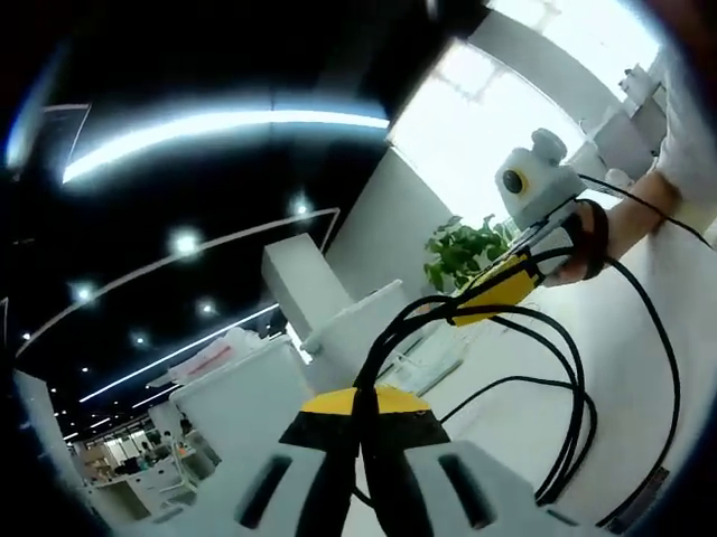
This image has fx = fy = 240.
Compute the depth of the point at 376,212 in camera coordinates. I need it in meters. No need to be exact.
3.4
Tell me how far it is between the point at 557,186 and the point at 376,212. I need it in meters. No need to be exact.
3.3
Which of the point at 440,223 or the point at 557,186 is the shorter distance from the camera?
point at 557,186
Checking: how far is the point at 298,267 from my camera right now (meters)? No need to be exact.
3.1
